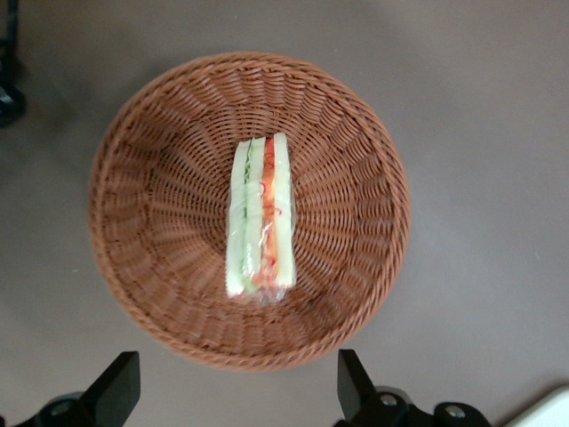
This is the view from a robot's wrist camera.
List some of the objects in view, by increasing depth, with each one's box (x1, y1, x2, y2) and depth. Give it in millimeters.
- wrapped sandwich: [226, 133, 296, 302]; 270 mm
- brown wicker basket: [89, 52, 410, 370]; 331 mm

